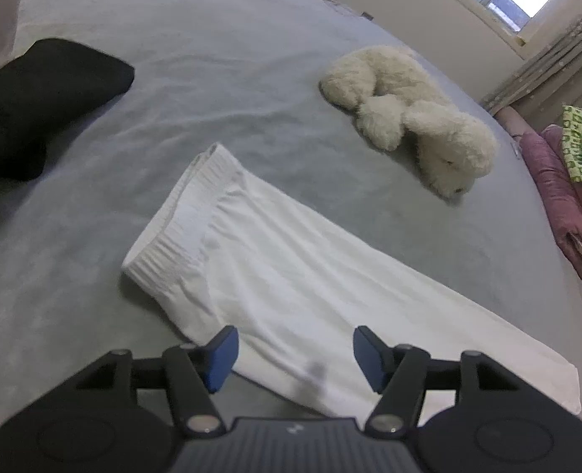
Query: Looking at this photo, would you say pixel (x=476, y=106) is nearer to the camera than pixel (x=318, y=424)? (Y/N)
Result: N
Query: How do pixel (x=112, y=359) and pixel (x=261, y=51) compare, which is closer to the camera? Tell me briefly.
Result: pixel (x=112, y=359)
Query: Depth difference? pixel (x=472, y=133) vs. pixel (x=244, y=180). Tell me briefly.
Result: Roughly 120 mm farther from the camera.
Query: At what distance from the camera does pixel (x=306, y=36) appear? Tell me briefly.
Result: That's 536 mm.
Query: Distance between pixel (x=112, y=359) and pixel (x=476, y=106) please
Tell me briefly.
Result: Looks like 1373 mm.
